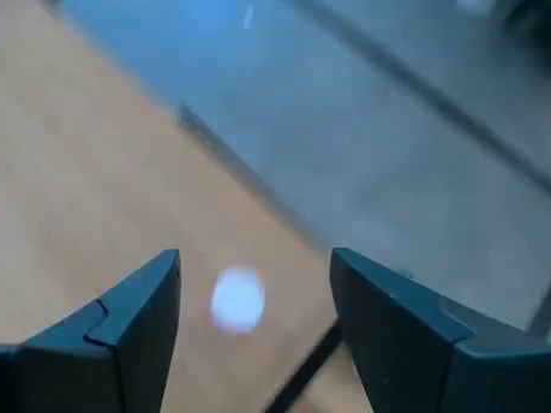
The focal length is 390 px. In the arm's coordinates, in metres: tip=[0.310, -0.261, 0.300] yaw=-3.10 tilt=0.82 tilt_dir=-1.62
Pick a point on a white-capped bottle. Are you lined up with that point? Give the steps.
White-capped bottle: at (237, 299)
Where the gripper would land if lowered straight down: (217, 333)
Gap right in the image ≈ 0.013 m
Gap up in the image ≈ 0.022 m
Image right, in the arm's axes = (cos(yaw), sin(yaw)) = (cos(-3.10), sin(-3.10)) = (-0.999, -0.042)
Image up, in the arm's axes = (-sin(yaw), cos(yaw)) = (0.042, -0.999)
Move = gap right · image right + gap up · image up = 0.013 · (-0.999, -0.042) + 0.022 · (0.042, -0.999) = (-0.012, -0.023) m
Goal = tip + move = (0.310, -0.261) + (-0.012, -0.023) = (0.298, -0.284) m
Length of the move = √((-0.012)² + (-0.023)²) = 0.026 m
Lined up (within 0.02 m)? 0.026 ≥ 0.02, so no
